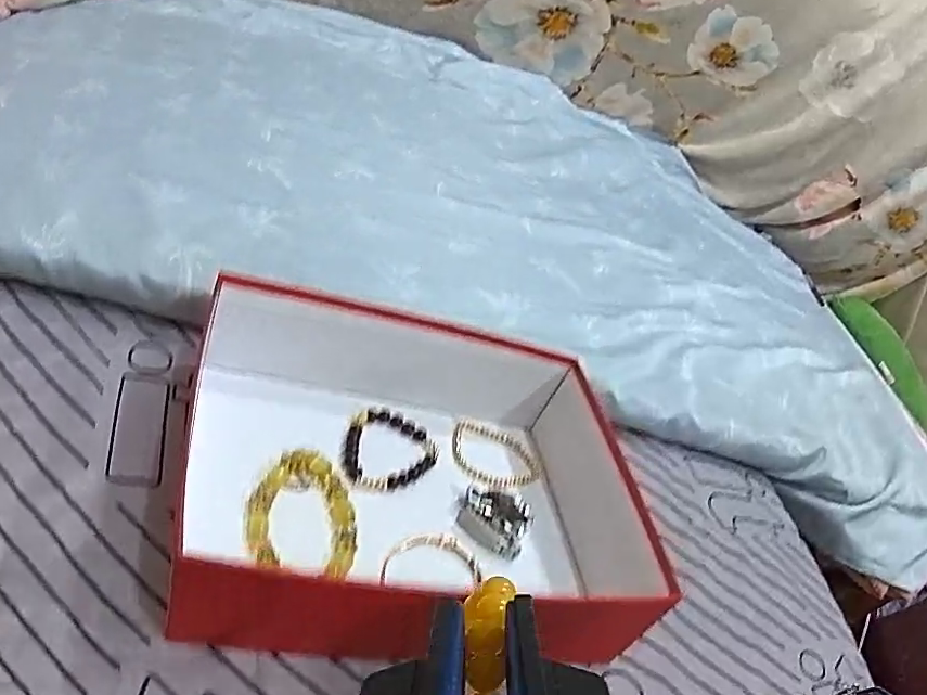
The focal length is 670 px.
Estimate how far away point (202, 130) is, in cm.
48.9
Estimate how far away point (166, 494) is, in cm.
29.6
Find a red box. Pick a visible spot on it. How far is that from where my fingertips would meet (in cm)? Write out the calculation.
Where the fingertips would meet: pixel (481, 614), depth ≈ 13.1 cm
Red box: pixel (286, 360), depth ≈ 37.7 cm
Ahead = object depth − fingertip depth = 37.7 − 13.1 = 24.6 cm
Right of the fingertips ≈ -11.4 cm
Down from the fingertips ≈ -8.2 cm
Distance = √(ahead² + right² + down²) = √(24.6² + (-11.4)² + (-8.2)²) = 28.3 cm
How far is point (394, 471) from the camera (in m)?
0.376
